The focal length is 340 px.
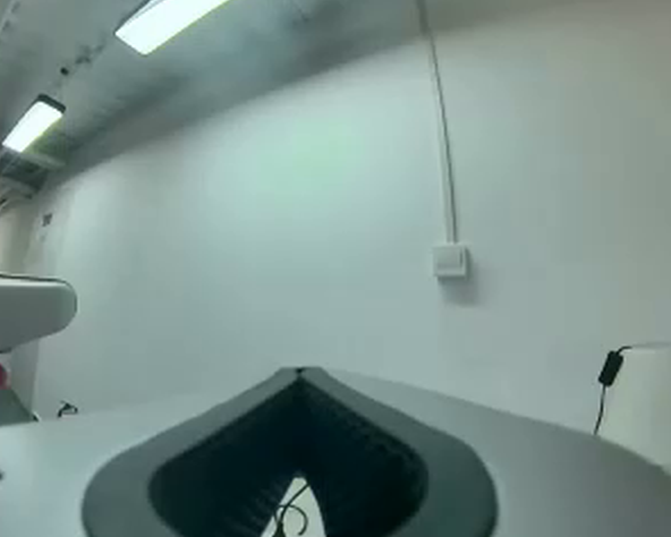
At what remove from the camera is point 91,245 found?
2086 millimetres

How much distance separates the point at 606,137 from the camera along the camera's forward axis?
0.77 meters

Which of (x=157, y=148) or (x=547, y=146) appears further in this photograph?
(x=157, y=148)

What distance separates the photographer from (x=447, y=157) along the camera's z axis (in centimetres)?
98.8

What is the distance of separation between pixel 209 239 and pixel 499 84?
1.28 meters

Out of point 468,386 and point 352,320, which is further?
point 352,320

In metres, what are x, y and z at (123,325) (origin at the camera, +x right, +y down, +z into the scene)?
(-1.134, 0.348, 1.684)

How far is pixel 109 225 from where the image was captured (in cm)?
200.0

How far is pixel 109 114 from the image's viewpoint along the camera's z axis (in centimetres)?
227.4

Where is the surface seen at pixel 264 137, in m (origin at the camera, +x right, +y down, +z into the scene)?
(-0.310, -0.572, 1.398)

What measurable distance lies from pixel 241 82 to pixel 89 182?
178.9 centimetres

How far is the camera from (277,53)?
4.851 ft

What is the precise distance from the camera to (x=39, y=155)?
2.62 meters

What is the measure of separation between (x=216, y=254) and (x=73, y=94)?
2.05 m

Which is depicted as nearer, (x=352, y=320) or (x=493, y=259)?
(x=493, y=259)

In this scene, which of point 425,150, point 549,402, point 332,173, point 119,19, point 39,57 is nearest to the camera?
point 549,402

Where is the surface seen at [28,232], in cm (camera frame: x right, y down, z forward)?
(-362.4, -26.6, 315.1)

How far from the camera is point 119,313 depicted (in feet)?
5.67

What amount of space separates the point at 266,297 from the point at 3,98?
10.134 feet

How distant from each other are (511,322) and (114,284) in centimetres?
199.0

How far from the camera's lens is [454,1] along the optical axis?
3.405 feet

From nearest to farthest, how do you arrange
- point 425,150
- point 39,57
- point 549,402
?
point 549,402
point 425,150
point 39,57

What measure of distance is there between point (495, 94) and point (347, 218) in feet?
2.04
